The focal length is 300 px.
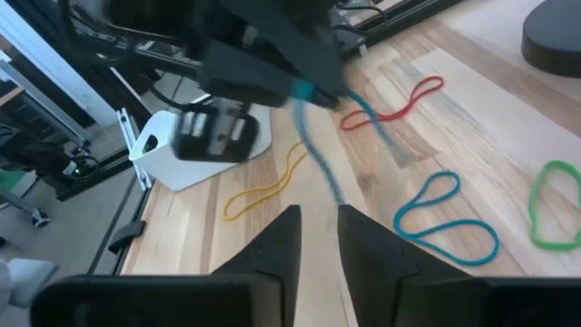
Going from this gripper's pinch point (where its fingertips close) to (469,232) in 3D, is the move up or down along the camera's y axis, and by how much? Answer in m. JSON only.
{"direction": "down", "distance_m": 0.032}

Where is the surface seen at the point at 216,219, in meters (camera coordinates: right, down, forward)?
(-0.093, 0.066, 0.364)

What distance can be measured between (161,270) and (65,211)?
3.091m

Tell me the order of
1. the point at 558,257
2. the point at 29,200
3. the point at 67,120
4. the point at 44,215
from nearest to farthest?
the point at 558,257 < the point at 44,215 < the point at 29,200 < the point at 67,120

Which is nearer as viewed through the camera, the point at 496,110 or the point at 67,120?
the point at 496,110

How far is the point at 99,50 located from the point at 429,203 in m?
0.525

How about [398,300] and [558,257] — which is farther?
[558,257]

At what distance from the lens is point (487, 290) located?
0.118ft

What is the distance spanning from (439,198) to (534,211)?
63 mm

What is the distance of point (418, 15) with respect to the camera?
486mm

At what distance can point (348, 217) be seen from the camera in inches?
3.65

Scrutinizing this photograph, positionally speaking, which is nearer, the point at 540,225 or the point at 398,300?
the point at 398,300

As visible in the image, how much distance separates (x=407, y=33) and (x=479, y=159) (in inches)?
12.10

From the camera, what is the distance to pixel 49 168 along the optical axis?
587 millimetres

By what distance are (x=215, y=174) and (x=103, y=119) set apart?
4127 millimetres

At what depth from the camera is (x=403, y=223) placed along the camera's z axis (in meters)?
0.250

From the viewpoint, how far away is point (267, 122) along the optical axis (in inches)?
17.20

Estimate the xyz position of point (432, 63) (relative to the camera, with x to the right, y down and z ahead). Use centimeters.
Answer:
(18.8, -13.7, 39.1)

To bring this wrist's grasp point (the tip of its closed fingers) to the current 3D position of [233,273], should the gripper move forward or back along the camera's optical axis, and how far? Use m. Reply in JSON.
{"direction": "back", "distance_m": 0.051}

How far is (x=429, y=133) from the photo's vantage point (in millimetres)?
308

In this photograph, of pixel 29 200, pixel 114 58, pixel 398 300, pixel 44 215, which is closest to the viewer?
pixel 398 300

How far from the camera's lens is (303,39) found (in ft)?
0.424

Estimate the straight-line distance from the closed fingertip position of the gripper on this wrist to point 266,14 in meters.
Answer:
0.093

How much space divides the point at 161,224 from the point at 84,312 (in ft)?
1.346

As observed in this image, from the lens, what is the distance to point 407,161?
0.968 feet

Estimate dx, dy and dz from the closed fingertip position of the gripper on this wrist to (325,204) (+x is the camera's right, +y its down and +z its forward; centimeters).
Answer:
(2.4, 2.2, 19.4)

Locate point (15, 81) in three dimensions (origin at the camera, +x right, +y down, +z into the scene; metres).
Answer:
(-3.063, -0.937, 3.239)
